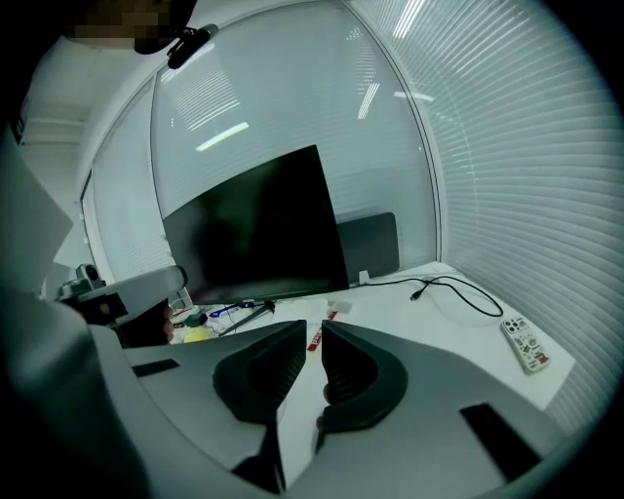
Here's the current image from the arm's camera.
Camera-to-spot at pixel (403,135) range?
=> 41 centimetres
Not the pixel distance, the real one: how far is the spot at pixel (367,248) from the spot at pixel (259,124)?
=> 61 centimetres
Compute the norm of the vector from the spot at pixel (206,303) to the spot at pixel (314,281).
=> 44 centimetres
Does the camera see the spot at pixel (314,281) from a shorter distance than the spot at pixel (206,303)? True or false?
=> True
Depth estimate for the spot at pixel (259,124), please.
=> 43 centimetres
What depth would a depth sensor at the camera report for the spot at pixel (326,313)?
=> 42 centimetres
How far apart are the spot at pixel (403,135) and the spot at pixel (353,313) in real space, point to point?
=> 65 centimetres
